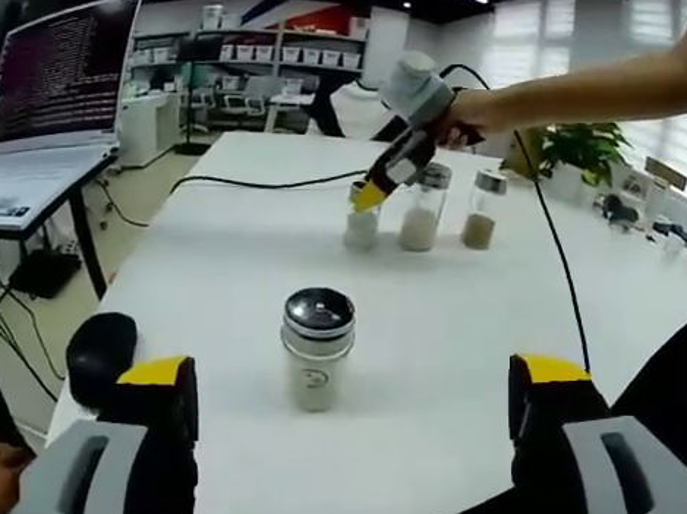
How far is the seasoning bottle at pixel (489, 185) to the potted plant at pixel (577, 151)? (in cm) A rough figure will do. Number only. 71
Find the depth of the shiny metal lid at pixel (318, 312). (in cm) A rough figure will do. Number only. 18
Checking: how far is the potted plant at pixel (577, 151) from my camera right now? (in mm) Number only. 837
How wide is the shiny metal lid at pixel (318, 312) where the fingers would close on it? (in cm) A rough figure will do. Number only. 4
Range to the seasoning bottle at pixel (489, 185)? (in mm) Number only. 440
